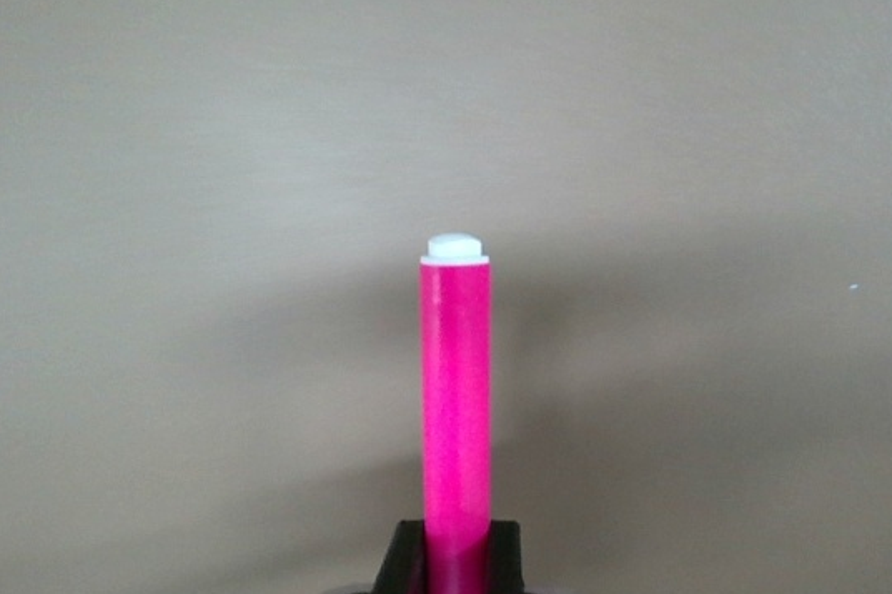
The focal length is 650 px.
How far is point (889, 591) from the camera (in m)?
0.254
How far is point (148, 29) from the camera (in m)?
0.196
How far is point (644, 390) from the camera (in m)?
0.230
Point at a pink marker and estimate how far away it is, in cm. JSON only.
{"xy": [455, 268], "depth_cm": 13.7}
